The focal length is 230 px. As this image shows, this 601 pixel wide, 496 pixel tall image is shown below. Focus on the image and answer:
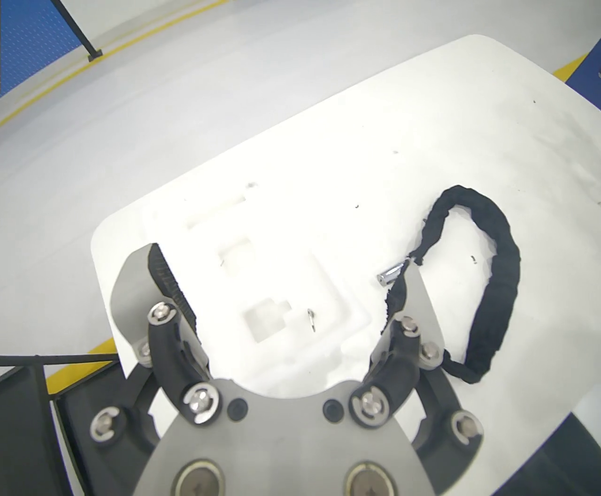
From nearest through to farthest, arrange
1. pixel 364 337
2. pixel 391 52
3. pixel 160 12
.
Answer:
1. pixel 364 337
2. pixel 391 52
3. pixel 160 12

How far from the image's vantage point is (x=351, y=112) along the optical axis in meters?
0.42

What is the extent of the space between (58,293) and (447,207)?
5.378 feet

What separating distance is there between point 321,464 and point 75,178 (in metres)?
1.90

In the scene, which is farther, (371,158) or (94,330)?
(94,330)

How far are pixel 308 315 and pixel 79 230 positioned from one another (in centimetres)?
150.4

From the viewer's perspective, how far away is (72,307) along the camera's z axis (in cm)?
106.2

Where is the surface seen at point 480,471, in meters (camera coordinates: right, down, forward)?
(0.210, 0.239, 0.212)

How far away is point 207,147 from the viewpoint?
1.26m

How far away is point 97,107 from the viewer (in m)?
1.54

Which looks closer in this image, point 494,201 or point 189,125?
point 494,201

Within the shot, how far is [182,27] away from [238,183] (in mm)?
2434

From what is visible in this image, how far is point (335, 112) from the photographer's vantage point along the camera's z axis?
0.42 metres

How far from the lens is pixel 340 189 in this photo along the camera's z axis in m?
0.36

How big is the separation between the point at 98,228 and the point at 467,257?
0.58 meters

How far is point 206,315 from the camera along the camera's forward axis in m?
0.29

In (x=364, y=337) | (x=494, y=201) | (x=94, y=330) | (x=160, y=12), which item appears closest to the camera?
(x=364, y=337)

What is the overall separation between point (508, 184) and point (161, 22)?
9.623 feet

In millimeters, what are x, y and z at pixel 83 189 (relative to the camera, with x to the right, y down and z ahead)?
(-1221, -367, 1277)

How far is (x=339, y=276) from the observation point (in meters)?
0.31

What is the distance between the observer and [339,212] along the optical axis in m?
0.34

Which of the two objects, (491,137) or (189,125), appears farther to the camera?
(189,125)

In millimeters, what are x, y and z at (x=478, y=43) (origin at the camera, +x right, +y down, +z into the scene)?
(457, -497, 476)
